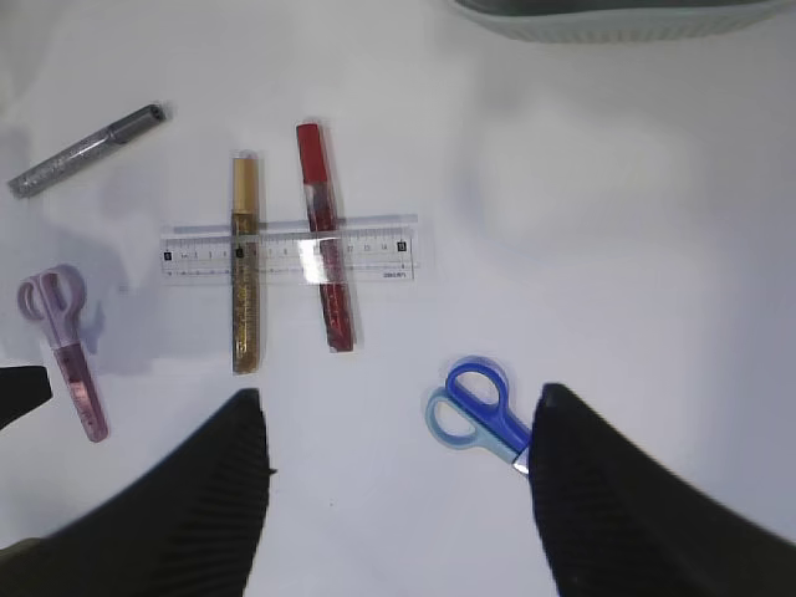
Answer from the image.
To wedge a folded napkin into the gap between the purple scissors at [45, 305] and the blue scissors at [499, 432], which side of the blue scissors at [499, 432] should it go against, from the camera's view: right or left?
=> left
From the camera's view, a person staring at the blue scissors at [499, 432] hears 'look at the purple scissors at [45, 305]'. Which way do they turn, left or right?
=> left
